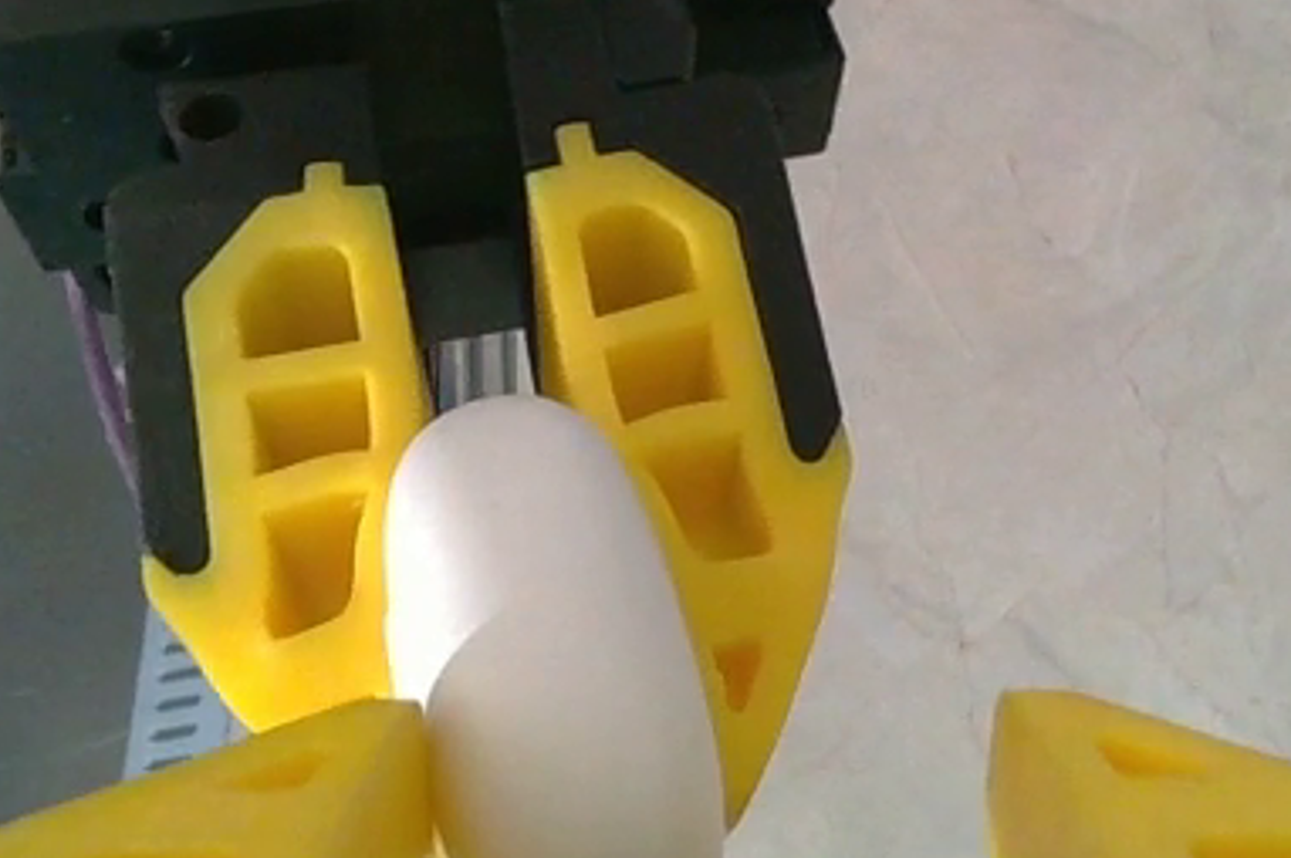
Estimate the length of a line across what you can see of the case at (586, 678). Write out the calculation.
Physical span ~ 1.9 cm
Edges: (430, 730), (690, 644)
Span in pixels = sqrt((690 - 430)**2 + (730 - 644)**2) = 274 px
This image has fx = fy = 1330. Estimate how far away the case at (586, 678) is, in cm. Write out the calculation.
Distance from the camera = focal length * physical span / span in pixels = 1330 * 1.9 / 274 = 9.2 cm
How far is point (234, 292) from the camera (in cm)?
12.0
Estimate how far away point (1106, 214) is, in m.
0.515
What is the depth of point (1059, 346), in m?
0.488
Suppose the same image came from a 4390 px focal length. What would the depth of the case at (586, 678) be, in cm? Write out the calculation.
Distance from the camera = focal length * physical span / span in pixels = 4390 * 1.9 / 274 = 30.4 cm
